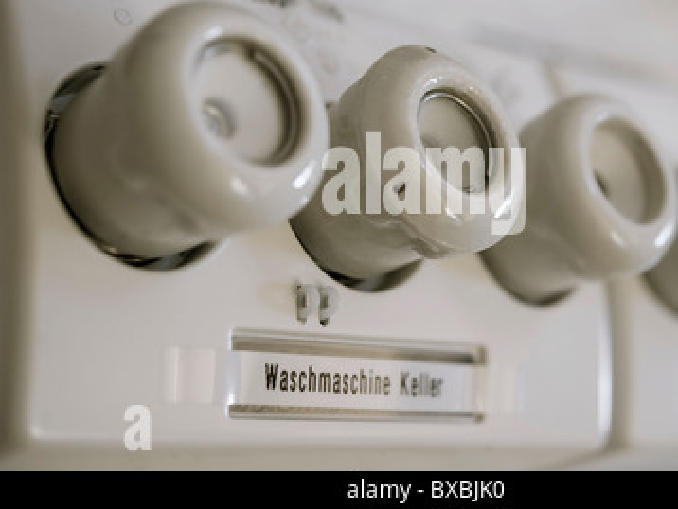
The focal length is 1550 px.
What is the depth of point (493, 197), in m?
0.285
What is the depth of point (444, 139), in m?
0.296
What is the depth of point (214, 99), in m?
0.273
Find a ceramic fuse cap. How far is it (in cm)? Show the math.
Pixel: (192, 135)
Opposite edges: (69, 207), (307, 69)
Span in pixels = √((307 − 69)² + (207 − 69)²) = 275 px
Actual span ≈ 4.7 cm
Distance = focal length × actual span ÷ span in pixels = 1550 × 4.7 ÷ 275 = 26.5 cm
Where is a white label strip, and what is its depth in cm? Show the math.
Pixel: (351, 386)
Opposite edges: (231, 383), (480, 392)
Span in pixels = √((480 − 231)² + (392 − 383)²) = 249 px
Actual span ≈ 4.8 cm
Distance = focal length × actual span ÷ span in pixels = 1550 × 4.8 ÷ 249 = 29.9 cm
